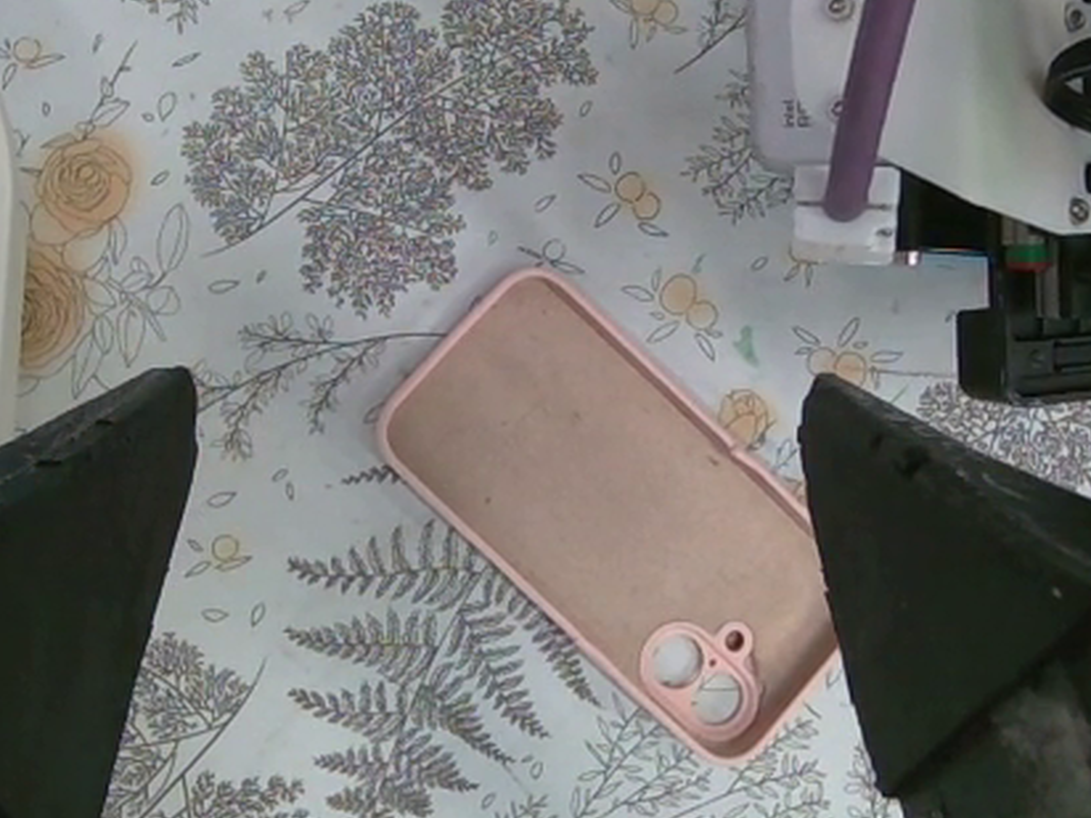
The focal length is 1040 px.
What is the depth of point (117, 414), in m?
0.12
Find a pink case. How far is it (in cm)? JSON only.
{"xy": [538, 430], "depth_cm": 31.1}
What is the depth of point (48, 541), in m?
0.10
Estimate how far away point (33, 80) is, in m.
0.30
